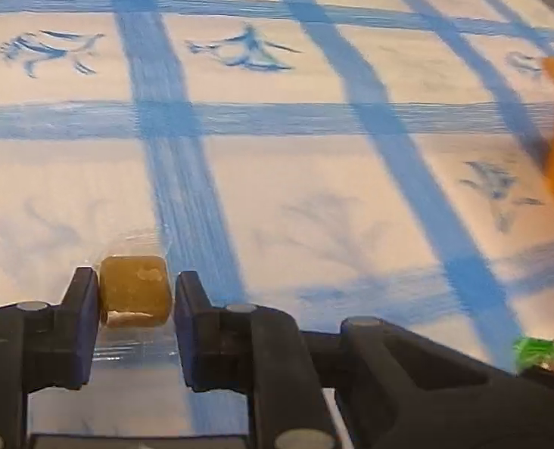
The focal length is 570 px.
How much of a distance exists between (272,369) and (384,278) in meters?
0.150

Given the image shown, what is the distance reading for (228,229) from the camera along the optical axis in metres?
0.223

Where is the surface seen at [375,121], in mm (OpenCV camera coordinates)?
(54, -53, 298)

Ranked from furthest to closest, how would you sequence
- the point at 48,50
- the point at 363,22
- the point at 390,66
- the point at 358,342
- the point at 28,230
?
the point at 363,22, the point at 390,66, the point at 48,50, the point at 28,230, the point at 358,342

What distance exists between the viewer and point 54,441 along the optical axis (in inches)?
2.40

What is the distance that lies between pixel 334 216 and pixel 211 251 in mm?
59

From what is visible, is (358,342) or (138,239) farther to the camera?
(138,239)

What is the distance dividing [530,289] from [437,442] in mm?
207

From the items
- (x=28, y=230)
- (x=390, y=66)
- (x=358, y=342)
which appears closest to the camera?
(x=358, y=342)

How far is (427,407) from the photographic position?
0.074 meters

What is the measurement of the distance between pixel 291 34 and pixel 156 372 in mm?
234

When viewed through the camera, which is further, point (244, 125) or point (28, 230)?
point (244, 125)

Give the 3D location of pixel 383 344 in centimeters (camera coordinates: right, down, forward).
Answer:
(1.9, 2.1, 9.6)

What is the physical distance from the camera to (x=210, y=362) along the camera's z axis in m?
0.100

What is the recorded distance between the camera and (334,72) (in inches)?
12.47

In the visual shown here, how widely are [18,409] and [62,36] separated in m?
0.257

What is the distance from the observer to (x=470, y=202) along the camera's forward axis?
10.87 inches

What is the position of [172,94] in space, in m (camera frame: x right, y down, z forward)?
(-0.050, -0.063, 0.266)

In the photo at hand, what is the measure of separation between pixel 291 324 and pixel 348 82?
239mm

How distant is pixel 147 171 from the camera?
9.06 inches

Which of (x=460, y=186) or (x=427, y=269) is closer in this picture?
(x=427, y=269)

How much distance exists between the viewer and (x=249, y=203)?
0.234m

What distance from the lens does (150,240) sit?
20.8cm
